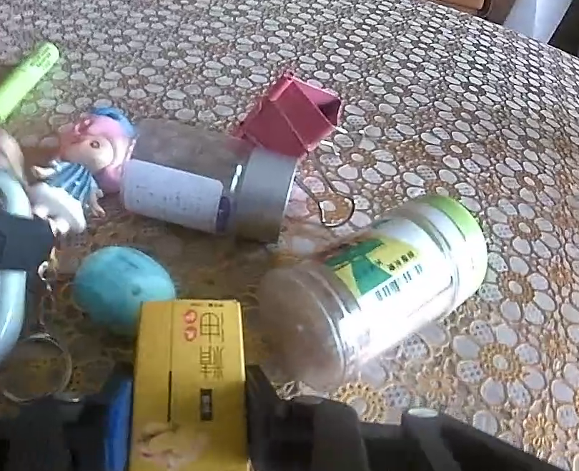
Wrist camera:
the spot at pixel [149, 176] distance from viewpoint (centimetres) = 20.2
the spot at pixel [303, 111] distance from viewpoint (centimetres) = 22.7
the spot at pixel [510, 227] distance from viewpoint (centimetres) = 26.4
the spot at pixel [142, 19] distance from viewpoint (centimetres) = 38.4
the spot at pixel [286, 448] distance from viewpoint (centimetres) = 10.1
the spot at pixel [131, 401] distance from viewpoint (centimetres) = 11.5
